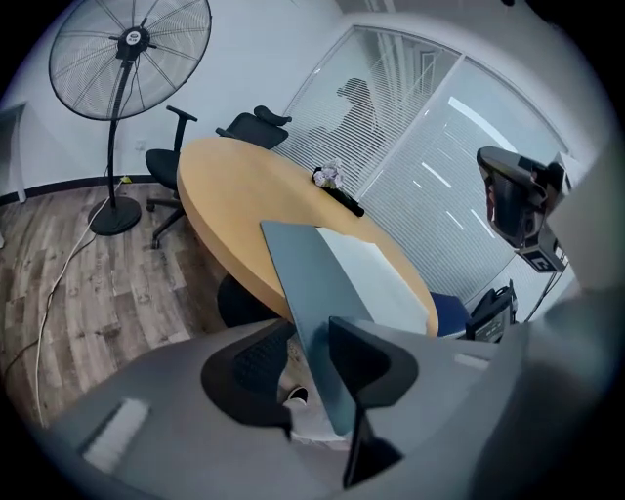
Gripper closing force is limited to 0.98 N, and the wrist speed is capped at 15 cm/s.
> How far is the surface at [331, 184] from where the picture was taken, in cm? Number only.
57.6
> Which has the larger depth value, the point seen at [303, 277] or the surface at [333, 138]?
surface at [333, 138]
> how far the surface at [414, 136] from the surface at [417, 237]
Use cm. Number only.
68.3
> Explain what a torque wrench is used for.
A torque wrench is used to tighten a bolt or nut to a specific torque.
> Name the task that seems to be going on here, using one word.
Grasping
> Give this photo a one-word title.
Office
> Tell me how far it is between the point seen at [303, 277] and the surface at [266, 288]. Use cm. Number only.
3.9
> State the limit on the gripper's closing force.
The gripper's closing force is limited to 0.98 N.
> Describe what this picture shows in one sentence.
A gripper's black jaws are at a flat grey-blue panel and a white sheet by an oval wooden table, in a room with office chairs, a large standing fan and a glass wall with blinds.
